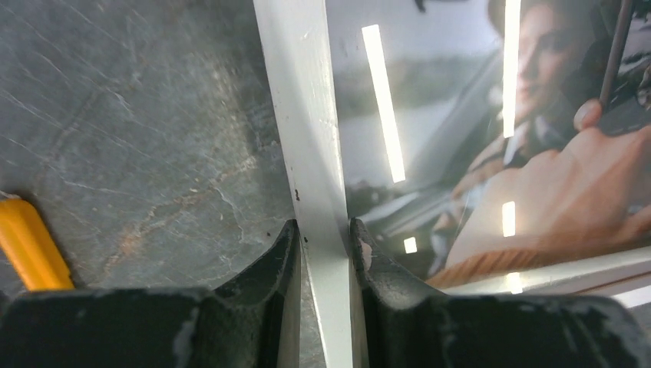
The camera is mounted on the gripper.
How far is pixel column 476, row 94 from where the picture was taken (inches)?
6.6 in
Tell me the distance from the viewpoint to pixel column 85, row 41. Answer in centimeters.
13.5 cm
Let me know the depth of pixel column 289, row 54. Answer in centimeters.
11.1 cm
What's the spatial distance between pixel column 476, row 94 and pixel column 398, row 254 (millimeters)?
107 mm
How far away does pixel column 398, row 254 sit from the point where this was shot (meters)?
0.214 m
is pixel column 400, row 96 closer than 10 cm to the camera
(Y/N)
N
